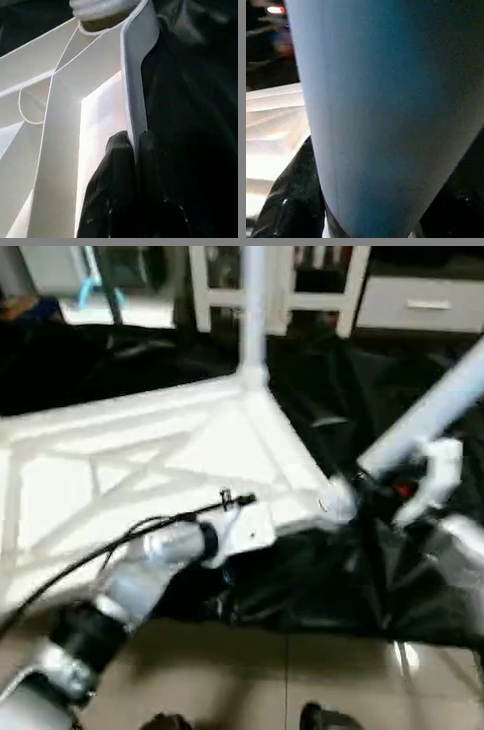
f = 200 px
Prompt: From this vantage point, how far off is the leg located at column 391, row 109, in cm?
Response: Approx. 4.3 cm.

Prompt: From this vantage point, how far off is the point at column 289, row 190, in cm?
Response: Approx. 6.2 cm.

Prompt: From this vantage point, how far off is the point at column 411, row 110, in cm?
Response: Approx. 4.3 cm.

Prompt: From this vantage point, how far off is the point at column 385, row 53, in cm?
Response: Approx. 3.7 cm.

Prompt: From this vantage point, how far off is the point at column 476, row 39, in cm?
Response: Approx. 3.6 cm.

